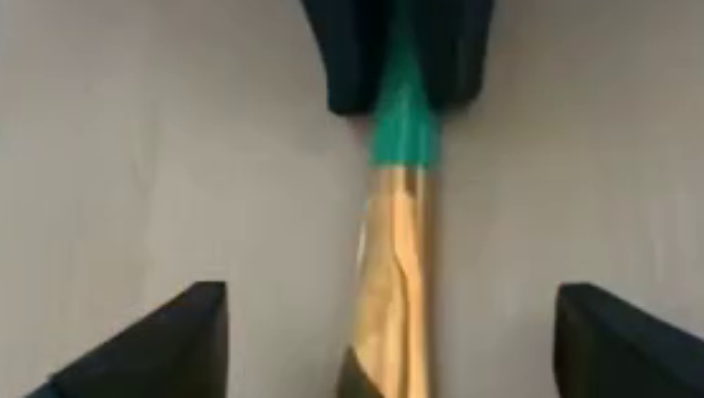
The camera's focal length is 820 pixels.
Any idea how far the spot at pixel (373, 394) is from the spot at pixel (193, 267)?
Options: 16 mm | 10 mm | 25 mm | 40 mm
40 mm
Report the depth value at the spot at pixel (241, 181).
Options: 140 mm | 226 mm
140 mm
Which of the spot at pixel (193, 267) and the spot at pixel (373, 394) is at the front, depth-wise?
Options: the spot at pixel (373, 394) | the spot at pixel (193, 267)
the spot at pixel (373, 394)
Which object lies further away from the lens, the spot at pixel (34, 366) or the spot at pixel (583, 224)?
Options: the spot at pixel (34, 366) | the spot at pixel (583, 224)
the spot at pixel (34, 366)
